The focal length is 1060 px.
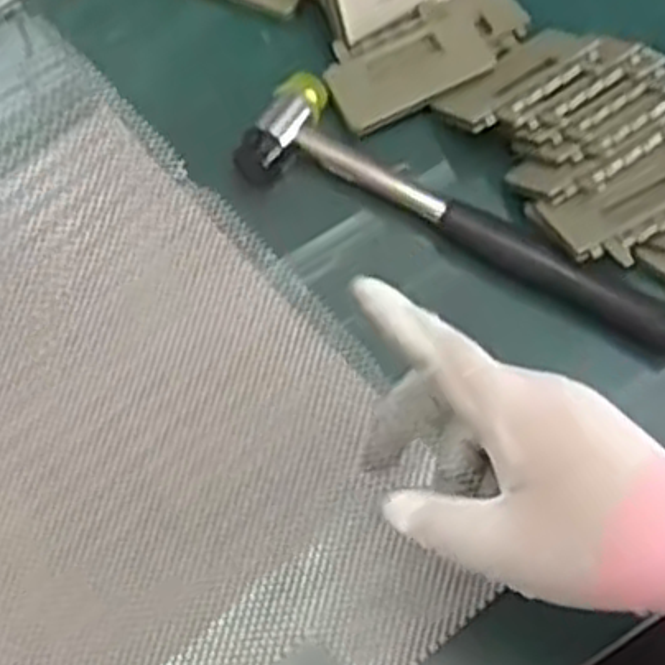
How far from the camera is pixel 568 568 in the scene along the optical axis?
15.36 inches

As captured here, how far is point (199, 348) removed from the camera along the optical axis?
1.518 ft

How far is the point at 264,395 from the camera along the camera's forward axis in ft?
1.51

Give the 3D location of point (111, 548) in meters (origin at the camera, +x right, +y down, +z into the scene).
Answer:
(-0.096, 0.093, 0.446)

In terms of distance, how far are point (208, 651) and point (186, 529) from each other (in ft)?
0.18

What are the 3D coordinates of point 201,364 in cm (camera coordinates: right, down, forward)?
(-5.7, 1.5, 46.2)

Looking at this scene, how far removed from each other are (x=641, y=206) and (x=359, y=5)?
184 millimetres

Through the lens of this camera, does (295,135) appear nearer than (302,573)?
No

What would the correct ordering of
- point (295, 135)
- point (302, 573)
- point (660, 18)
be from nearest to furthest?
1. point (302, 573)
2. point (295, 135)
3. point (660, 18)

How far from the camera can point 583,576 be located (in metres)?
0.39

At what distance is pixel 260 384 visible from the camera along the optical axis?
1.513 ft

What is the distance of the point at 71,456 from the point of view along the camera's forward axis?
44.8 centimetres

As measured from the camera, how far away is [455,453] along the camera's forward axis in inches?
17.37

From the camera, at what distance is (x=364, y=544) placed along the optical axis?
456mm

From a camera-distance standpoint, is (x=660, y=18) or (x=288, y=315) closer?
(x=288, y=315)

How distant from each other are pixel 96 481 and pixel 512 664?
22.9 centimetres

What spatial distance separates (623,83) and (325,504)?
0.28m

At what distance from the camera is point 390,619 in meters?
0.46

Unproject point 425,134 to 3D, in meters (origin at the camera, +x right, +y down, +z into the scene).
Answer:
(0.050, -0.108, 0.612)

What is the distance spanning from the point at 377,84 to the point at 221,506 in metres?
0.26

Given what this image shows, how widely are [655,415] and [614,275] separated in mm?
485

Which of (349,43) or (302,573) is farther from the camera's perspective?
(349,43)

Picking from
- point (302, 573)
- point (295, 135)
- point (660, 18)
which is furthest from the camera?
point (660, 18)
